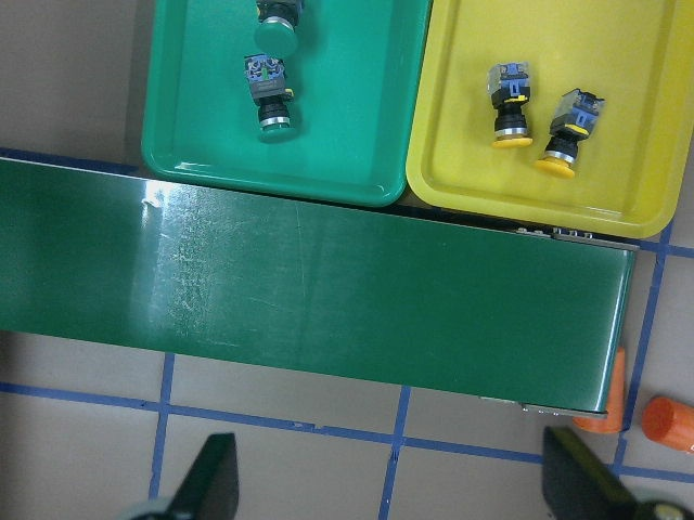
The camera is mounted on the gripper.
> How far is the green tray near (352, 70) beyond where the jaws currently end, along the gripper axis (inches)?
Roughly 14.2 in ahead of the tips.
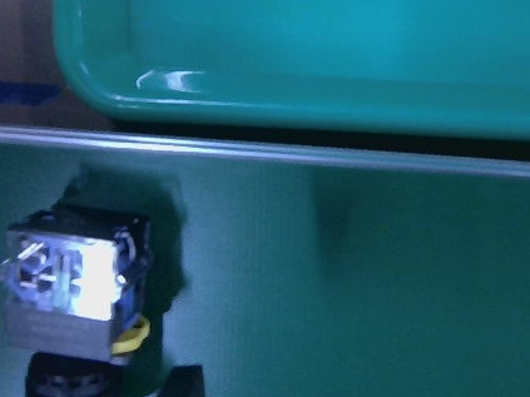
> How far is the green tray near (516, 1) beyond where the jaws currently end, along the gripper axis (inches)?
Roughly 3.8 in ahead of the tips.
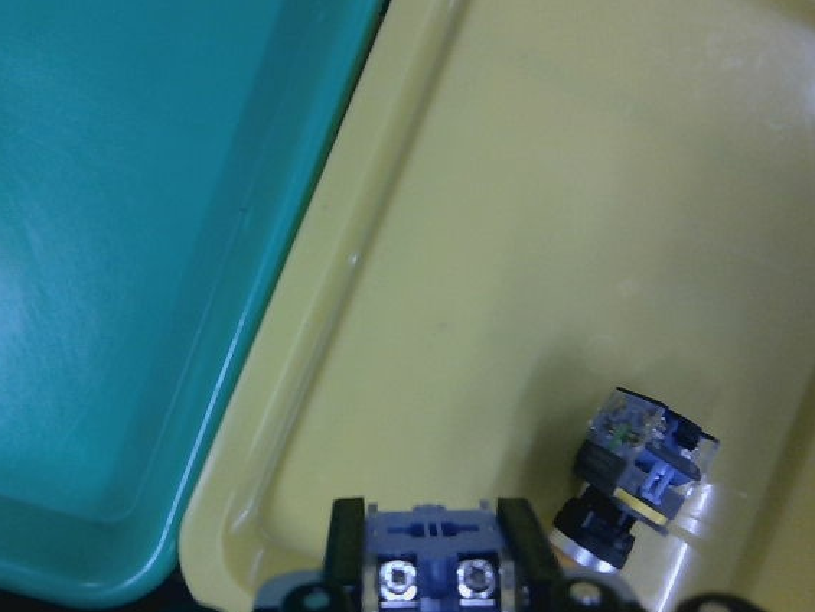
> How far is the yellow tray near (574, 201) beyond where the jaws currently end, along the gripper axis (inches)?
Roughly 4.7 in ahead of the tips.
